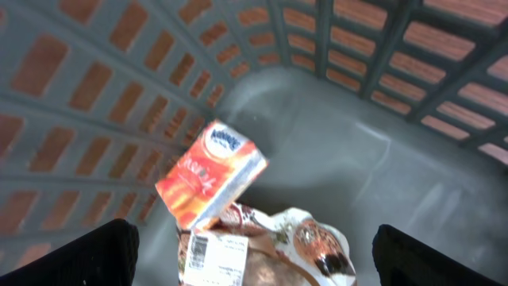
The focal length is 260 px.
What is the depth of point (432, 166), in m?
0.18
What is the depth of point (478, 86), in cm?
11.2
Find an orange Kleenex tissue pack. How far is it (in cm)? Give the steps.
Pixel: (219, 166)
Edges: (173, 215), (244, 137)
Apparent span = √((244 - 173)² + (215 - 137)²) = 105 px
Actual span ≈ 7.6 cm
Distance = focal length · actual span / apparent span = 260 · 7.6 / 105 = 18.8 cm
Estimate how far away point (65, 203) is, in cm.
14.7
